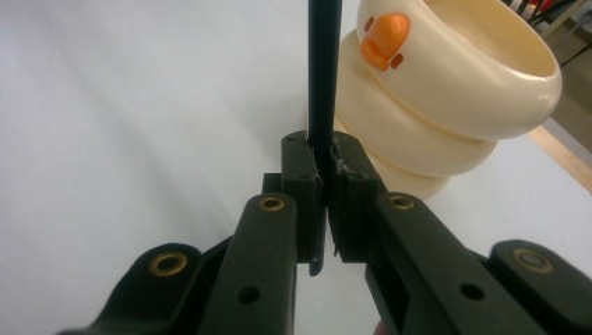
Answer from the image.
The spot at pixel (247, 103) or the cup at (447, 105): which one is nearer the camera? Looks like the cup at (447, 105).
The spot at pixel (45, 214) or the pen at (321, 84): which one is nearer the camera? Looks like the pen at (321, 84).
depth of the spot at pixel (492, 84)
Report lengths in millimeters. 113 mm or so.
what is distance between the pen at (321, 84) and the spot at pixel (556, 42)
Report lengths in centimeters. My estimate is 153.2 cm.
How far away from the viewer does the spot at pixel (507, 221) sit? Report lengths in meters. Around 0.222 m.
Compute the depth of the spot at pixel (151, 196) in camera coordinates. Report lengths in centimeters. I'd say 14.2 cm.
